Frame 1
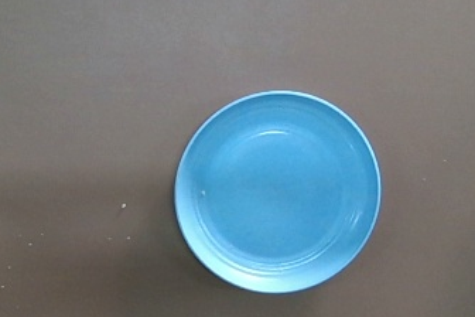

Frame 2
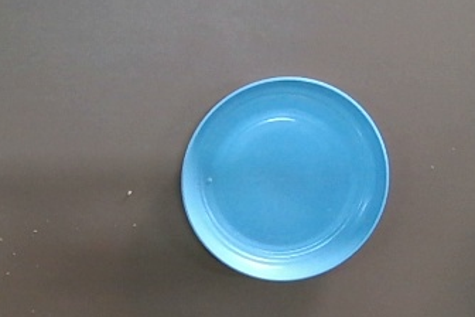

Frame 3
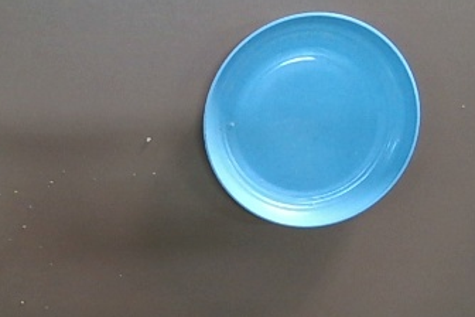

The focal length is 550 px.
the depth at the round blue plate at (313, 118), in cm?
Somewhere near 51.4 centimeters.
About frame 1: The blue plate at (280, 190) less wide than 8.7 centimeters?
No.
